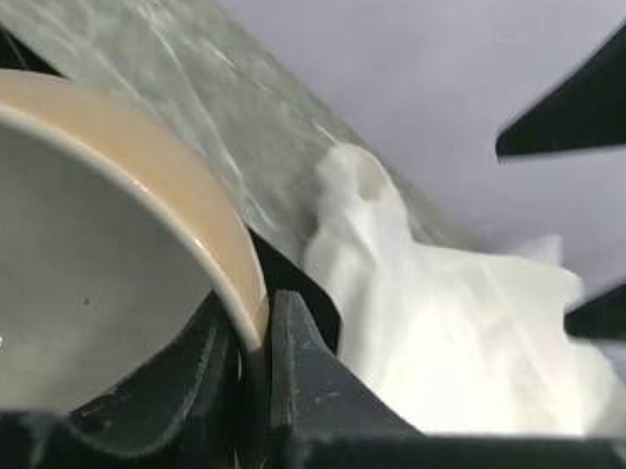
The z-distance from the camera to the spot at (555, 301) is 0.526 m.
The camera sees the spot at (477, 124) at a depth of 0.583 m.
Of the spot at (366, 231) and the spot at (290, 344), nearest the camera position is the spot at (290, 344).
